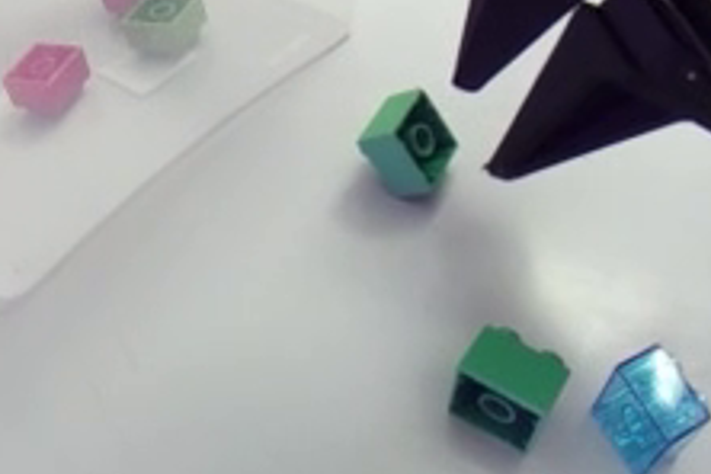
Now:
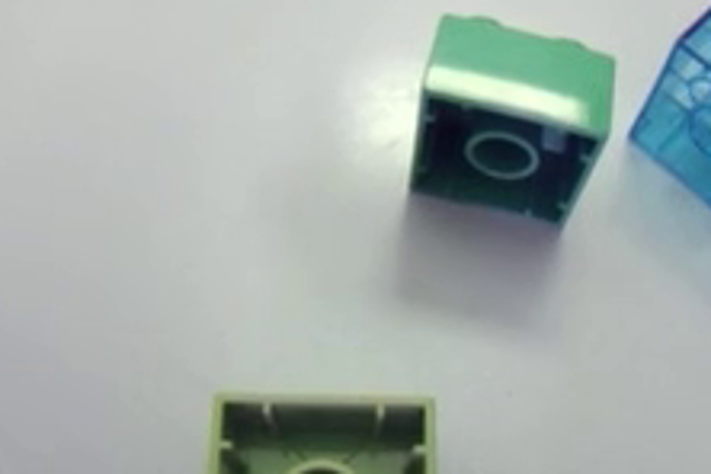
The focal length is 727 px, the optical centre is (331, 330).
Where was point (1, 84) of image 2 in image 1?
[235, 268]
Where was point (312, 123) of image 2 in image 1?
[407, 355]
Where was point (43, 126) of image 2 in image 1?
[255, 306]
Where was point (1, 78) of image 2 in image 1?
[236, 263]
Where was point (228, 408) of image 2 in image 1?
out of view
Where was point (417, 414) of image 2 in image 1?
out of view
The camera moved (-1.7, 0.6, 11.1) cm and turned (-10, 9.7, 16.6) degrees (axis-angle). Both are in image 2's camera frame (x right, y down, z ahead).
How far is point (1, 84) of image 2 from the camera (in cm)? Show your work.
In image 1: (235, 268)
Lens distortion: too large to triangulate
Depth ≈ 15.4 cm
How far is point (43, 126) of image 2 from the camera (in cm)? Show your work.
In image 1: (255, 306)
Lens distortion: too large to triangulate
Depth ≈ 14.9 cm
